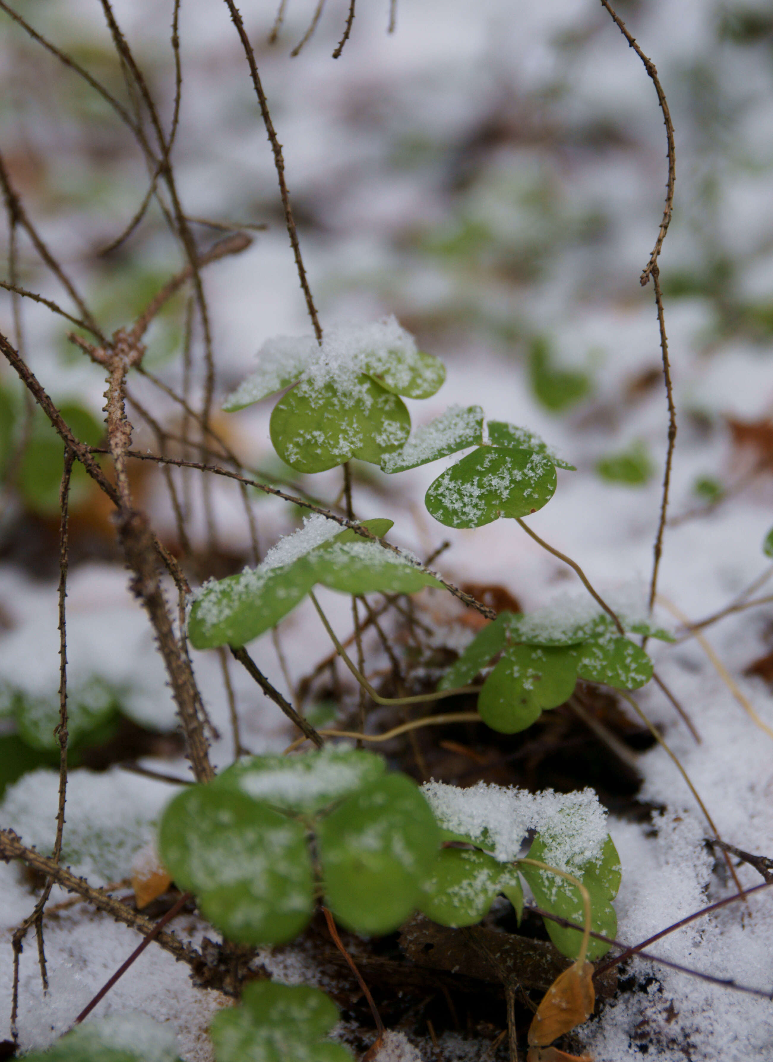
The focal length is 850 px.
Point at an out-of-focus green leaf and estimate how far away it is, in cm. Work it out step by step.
Position in the image: (377, 855)
Endpoints: (358, 931), (398, 774)
Span in pixels = √((398 - 358)² + (931 - 774)²) = 162 px
Physical span ≈ 1.7 cm
Distance = focal length · physical span / span in pixels = 850 · 1.7 / 162 = 8.9 cm
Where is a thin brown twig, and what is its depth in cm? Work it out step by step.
Position in the image: (669, 441)
Endpoints: (650, 610), (656, 262)
Span in pixels = √((656 - 650)² + (610 - 262)²) = 348 px
Physical span ≈ 5.6 cm
Distance = focal length · physical span / span in pixels = 850 · 5.6 / 348 = 13.7 cm
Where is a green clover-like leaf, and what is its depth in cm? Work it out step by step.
Position in the image: (296, 578)
Endpoints: (188, 622), (405, 556)
Span in pixels = √((405 - 188)² + (622 - 556)²) = 227 px
Physical span ≈ 2.9 cm
Distance = focal length · physical span / span in pixels = 850 · 2.9 / 227 = 10.9 cm
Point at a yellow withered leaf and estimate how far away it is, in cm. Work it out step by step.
Position in the image: (564, 1006)
Endpoints: (535, 1046), (591, 964)
Span in pixels = √((591 - 535)² + (1046 - 964)²) = 99 px
Physical span ≈ 1.3 cm
Distance = focal length · physical span / span in pixels = 850 · 1.3 / 99 = 11.2 cm
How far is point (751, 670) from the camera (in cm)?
16.6
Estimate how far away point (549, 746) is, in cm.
15.1
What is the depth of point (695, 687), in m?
0.17
